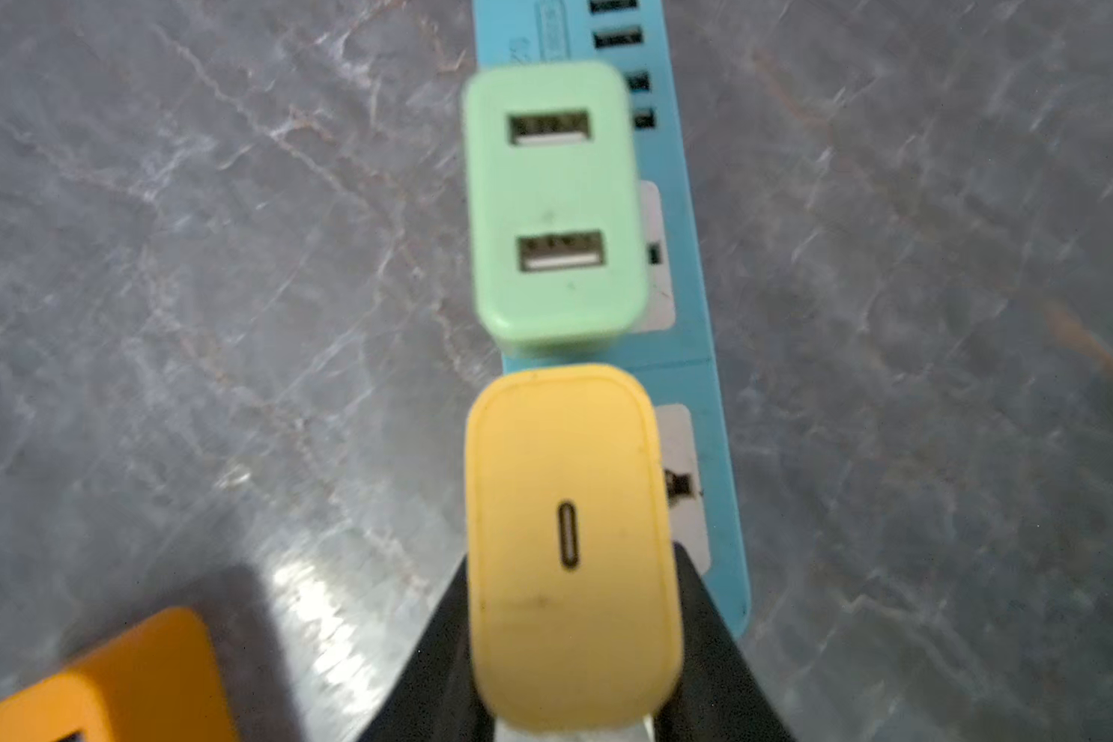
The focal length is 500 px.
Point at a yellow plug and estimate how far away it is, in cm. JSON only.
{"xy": [605, 618], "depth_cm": 6.2}
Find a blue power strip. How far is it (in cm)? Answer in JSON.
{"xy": [575, 4], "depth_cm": 11.5}
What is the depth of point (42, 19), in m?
0.161
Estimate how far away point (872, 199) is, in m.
0.143
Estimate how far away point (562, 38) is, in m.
0.114
